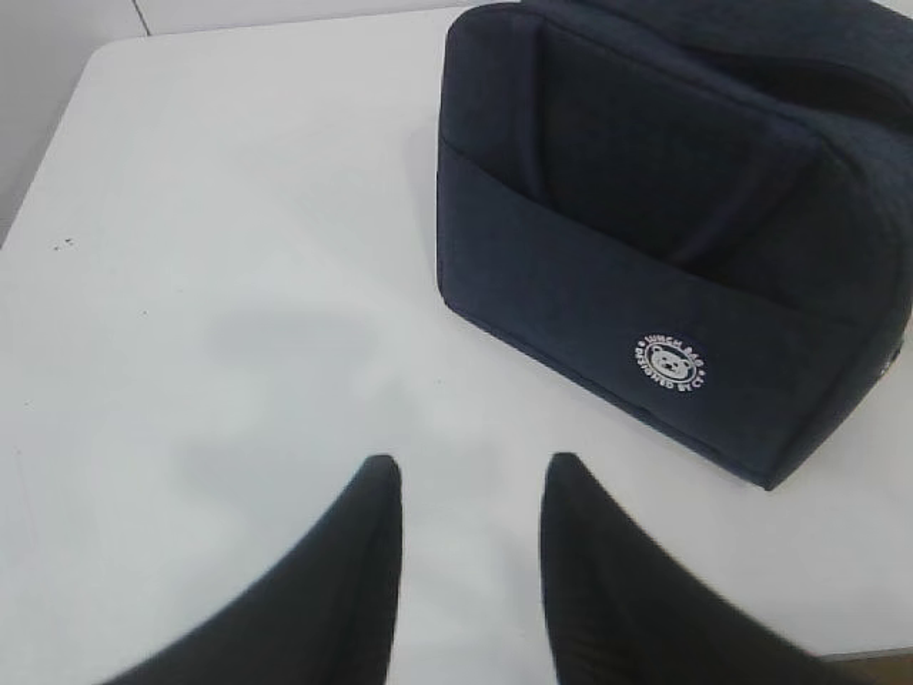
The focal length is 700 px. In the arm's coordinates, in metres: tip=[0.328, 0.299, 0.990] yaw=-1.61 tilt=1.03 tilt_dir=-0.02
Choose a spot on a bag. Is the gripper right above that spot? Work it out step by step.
Bag: pixel (672, 186)
Spot straight below the gripper: below the picture
Offset right in the picture ≈ 0.077 m
Offset up in the picture ≈ 0.158 m
Picture right, in the arm's axes = (cos(yaw), sin(yaw)) = (cos(-1.61), sin(-1.61)) = (-0.039, -0.999)
Picture up, in the arm's axes = (-sin(yaw), cos(yaw)) = (0.999, -0.039)
Move = offset right · picture right + offset up · picture up = 0.077 · (-0.039, -0.999) + 0.158 · (0.999, -0.039) = (0.155, -0.083) m
New position = tip + move = (0.328, 0.299) + (0.155, -0.083) = (0.483, 0.216) m
Length of the move = √(0.155² + (-0.083)²) = 0.176 m
Lined up (within 0.02 m)? 0.176 ≥ 0.02, so no
